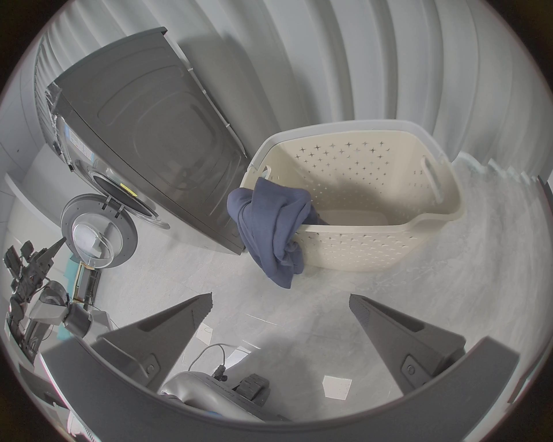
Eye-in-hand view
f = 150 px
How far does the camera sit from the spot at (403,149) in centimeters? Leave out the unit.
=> 26.2
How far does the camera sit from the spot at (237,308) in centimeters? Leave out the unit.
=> 52.2
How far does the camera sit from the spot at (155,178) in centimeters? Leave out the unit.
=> 29.7
